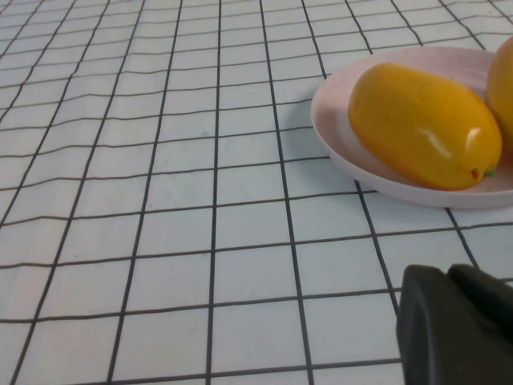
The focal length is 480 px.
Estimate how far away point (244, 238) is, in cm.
29.9
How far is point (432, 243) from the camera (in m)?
0.279
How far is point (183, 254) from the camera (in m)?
0.296
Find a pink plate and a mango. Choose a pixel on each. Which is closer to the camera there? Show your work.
Pink plate: at (462, 64), depth ≈ 40.0 cm
Mango: at (425, 123), depth ≈ 28.4 cm
Comparison: 28.4 < 40.0
Answer: mango
